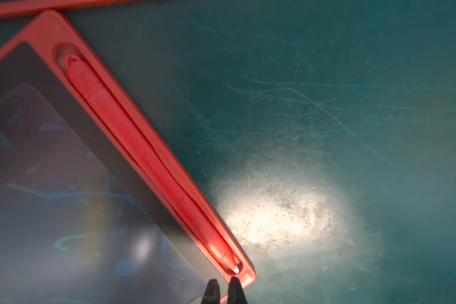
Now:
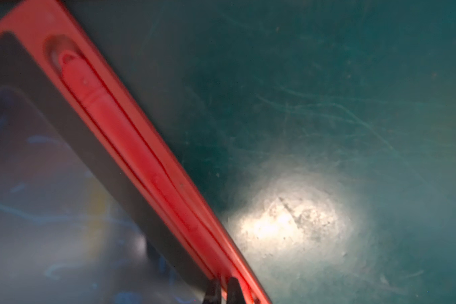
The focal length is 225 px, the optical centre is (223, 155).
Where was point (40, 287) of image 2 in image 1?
[50, 258]
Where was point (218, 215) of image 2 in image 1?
[200, 187]
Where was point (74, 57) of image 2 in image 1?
[77, 59]
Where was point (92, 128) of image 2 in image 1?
[92, 116]
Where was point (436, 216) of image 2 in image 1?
[386, 181]
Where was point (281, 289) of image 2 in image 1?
[261, 254]
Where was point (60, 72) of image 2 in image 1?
[65, 72]
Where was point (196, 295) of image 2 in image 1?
[186, 260]
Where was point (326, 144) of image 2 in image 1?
[286, 122]
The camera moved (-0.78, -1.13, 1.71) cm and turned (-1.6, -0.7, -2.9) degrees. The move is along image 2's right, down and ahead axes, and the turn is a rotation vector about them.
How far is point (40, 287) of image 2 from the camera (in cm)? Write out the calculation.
In image 1: (50, 258)
Lens distortion: small, but non-square pixels can throw off triangulation
Estimated depth ≈ 9.0 cm
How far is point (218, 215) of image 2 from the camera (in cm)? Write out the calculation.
In image 1: (200, 187)
Lens distortion: small
With the camera's turn undone = (200, 187) rotated by (1.6, 0.7, 2.9) degrees = (201, 179)
Disparity in y = 179 - 215 = -36 px
Pixels from centre = 179 - 155 = 24 px
Depth = (focal length · move down - pixels from centre · move ahead) / disparity = (225 · (-1.13) - 24 · 1.71) / (-36) = (-254.25 - 41.04) / (-36) = -295.29 / (-36) = 8.2 cm
